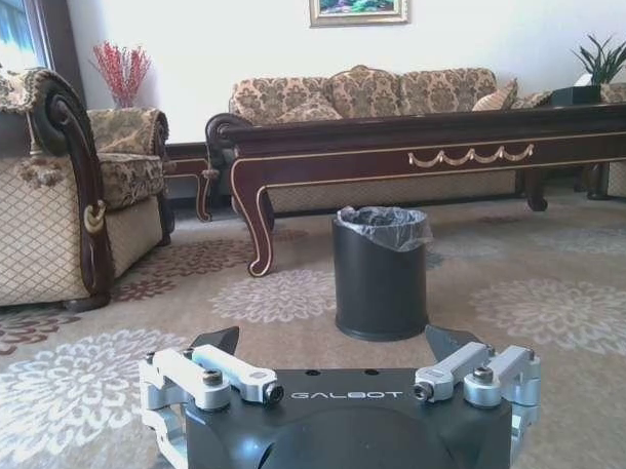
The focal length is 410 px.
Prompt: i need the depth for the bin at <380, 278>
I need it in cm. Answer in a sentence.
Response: The picture puts the bin at <380, 278> at a depth of 86.5 cm.

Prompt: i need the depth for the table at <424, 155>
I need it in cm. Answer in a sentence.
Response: The picture puts the table at <424, 155> at a depth of 139.9 cm.

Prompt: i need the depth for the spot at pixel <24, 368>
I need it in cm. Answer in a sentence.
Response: The picture puts the spot at pixel <24, 368> at a depth of 87.7 cm.

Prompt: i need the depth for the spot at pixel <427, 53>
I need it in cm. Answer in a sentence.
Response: The picture puts the spot at pixel <427, 53> at a depth of 334.9 cm.

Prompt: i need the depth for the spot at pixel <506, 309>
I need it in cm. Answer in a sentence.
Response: The picture puts the spot at pixel <506, 309> at a depth of 101.3 cm.

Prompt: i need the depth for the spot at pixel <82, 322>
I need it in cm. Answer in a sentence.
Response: The picture puts the spot at pixel <82, 322> at a depth of 111.2 cm.

